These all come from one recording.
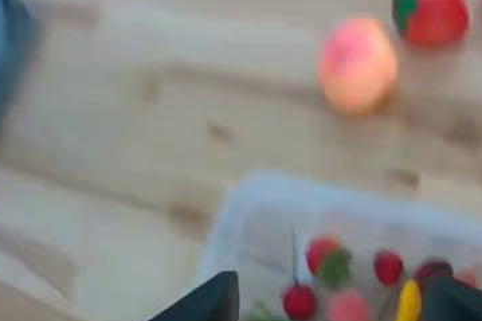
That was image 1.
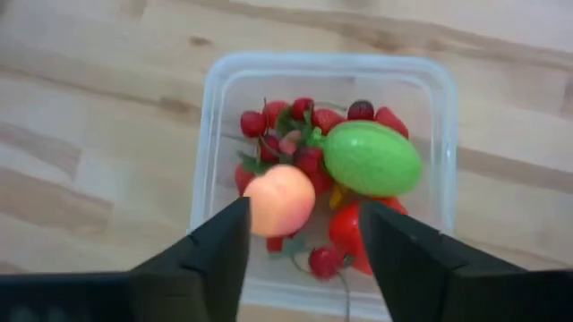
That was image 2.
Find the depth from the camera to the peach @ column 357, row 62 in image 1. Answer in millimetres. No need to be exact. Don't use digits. two hundred sixty-seven millimetres
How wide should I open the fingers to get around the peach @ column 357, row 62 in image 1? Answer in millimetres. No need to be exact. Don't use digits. fifty millimetres
